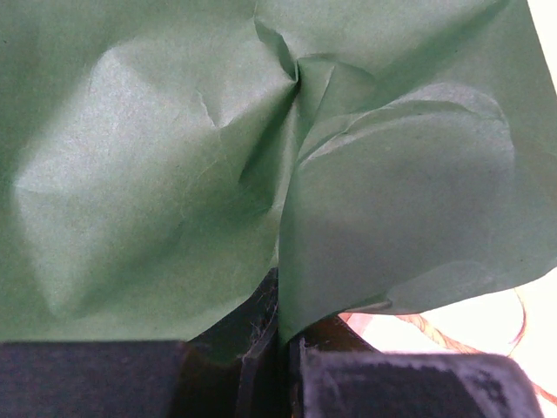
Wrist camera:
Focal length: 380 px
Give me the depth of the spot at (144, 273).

23.1 cm.

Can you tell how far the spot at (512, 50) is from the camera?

18.3 cm.

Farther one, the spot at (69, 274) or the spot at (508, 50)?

The spot at (69, 274).

